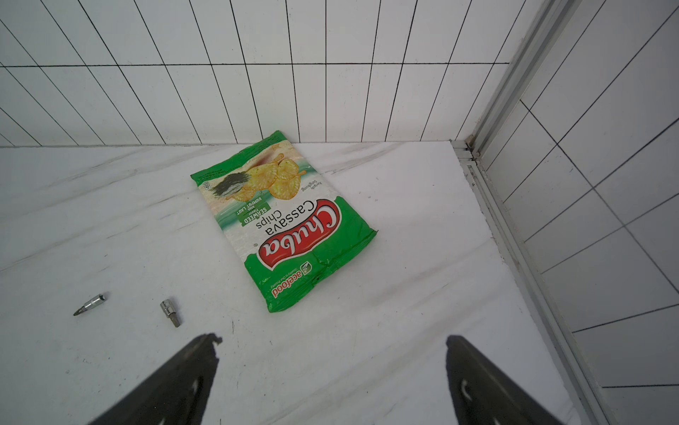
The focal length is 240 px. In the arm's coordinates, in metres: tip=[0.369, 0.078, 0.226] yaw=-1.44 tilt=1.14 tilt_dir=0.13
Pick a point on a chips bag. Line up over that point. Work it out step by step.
Chips bag: pixel (283, 220)
Going straight down, the gripper lands at: (331, 392)
Offset right in the image ~ -0.078 m
Offset up in the image ~ 0.201 m
Image right, in the arm's axes = (cos(yaw), sin(yaw)) = (cos(-1.44), sin(-1.44)) = (0.130, -0.991)
Image up, in the arm's axes = (-sin(yaw), cos(yaw)) = (0.991, 0.130)
Move = offset right * image right + offset up * image up = -0.078 * (0.130, -0.991) + 0.201 * (0.991, 0.130) = (0.189, 0.103) m
New position = tip + move = (0.369, 0.078) + (0.189, 0.103) = (0.558, 0.181) m
Length of the move = sqrt(0.189**2 + 0.103**2) = 0.215 m
Lined up before moving (within 0.02 m)? 0.215 >= 0.02, so no
